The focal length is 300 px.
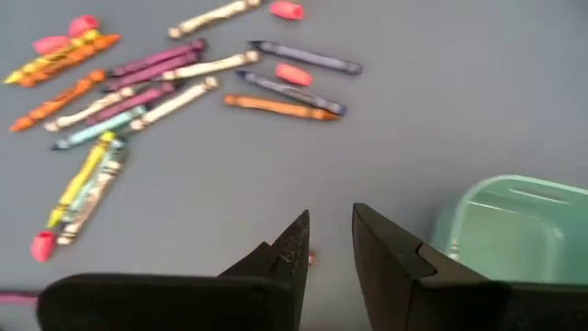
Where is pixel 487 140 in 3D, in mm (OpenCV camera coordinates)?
(142, -21, 220)

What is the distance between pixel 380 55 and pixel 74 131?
0.264 meters

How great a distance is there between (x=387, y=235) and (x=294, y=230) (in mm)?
25

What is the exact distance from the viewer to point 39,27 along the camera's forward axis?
0.875 ft

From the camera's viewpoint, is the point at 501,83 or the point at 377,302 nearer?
the point at 377,302

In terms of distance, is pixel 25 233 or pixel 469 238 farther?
pixel 25 233

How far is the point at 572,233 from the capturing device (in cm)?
19.5

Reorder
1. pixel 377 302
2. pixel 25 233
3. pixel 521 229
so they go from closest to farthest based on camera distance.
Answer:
pixel 377 302, pixel 521 229, pixel 25 233

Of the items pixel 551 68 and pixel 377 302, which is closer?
pixel 377 302

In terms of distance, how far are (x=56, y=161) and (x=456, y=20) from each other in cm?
34.9

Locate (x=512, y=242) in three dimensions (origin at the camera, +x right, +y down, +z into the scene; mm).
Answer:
(151, 52, 207)

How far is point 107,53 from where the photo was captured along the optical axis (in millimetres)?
258

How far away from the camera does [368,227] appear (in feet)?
0.278

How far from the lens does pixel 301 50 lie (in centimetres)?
24.1

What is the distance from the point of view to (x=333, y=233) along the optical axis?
223 mm

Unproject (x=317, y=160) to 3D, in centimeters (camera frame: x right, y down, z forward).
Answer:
(1.6, -0.6, 23.0)

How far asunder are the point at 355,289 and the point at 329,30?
0.202 metres

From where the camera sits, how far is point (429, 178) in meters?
0.221

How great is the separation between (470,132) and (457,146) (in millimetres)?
14

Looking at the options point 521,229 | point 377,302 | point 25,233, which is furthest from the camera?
point 25,233

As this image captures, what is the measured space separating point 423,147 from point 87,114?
27.3cm

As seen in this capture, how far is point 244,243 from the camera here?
228 millimetres

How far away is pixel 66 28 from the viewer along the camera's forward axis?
0.867 feet
